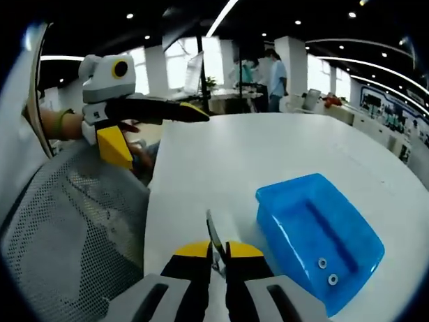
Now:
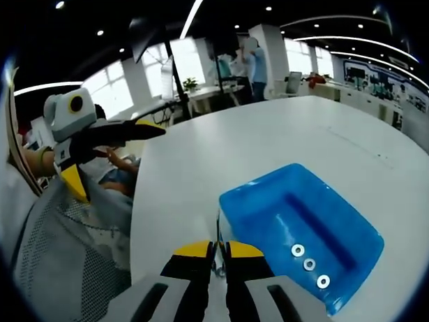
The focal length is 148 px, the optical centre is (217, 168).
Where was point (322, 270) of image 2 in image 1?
[332, 270]
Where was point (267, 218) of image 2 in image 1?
[289, 217]
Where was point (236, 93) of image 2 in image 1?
[253, 100]
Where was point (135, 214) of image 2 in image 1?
[153, 196]
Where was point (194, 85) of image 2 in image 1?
[213, 84]
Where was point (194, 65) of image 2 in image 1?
[216, 65]
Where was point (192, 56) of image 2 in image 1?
[215, 55]
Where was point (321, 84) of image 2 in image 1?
[337, 106]
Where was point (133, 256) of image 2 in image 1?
[148, 240]
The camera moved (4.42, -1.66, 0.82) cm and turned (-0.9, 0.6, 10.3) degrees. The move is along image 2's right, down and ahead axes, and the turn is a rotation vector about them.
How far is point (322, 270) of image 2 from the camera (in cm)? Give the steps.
Match in image 1: (332, 270)
Lens distortion: too large to triangulate
Depth by eye: about 10.2 cm
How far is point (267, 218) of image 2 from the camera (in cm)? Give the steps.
Match in image 1: (289, 217)
Lens distortion: too large to triangulate
Depth by eye: about 18.2 cm
